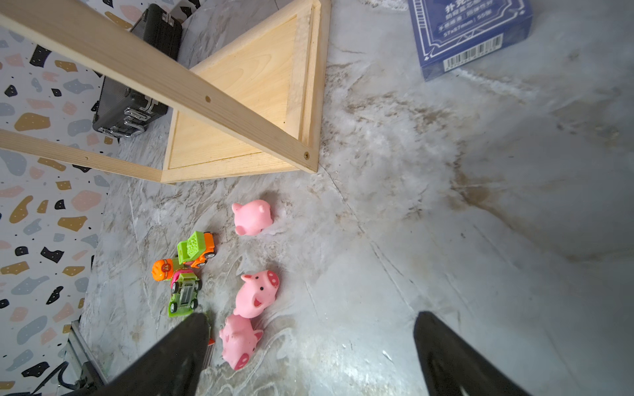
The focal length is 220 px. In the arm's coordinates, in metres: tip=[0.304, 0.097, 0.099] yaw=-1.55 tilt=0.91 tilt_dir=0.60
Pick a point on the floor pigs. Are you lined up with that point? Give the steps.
Floor pigs: at (257, 294)
Spot straight below the gripper: (381, 297)
Offset right in the picture ≈ -0.105 m
Offset up in the picture ≈ -0.005 m
Picture right, in the arm's axes = (cos(yaw), sin(yaw)) = (cos(-1.55), sin(-1.55)) = (0.021, -1.000)
Picture up, in the arm's axes = (-sin(yaw), cos(yaw)) = (1.000, 0.021)
Move = offset right × picture right + offset up × picture up = -0.105 × (0.021, -1.000) + (-0.005) × (1.000, 0.021) = (-0.007, 0.105) m
Goal = tip + move = (0.304, 0.097) + (-0.007, 0.105) = (0.297, 0.202) m
Length of the move = √((-0.007)² + 0.105²) = 0.105 m
Lined up (within 0.02 m)? 0.105 ≥ 0.02, so no
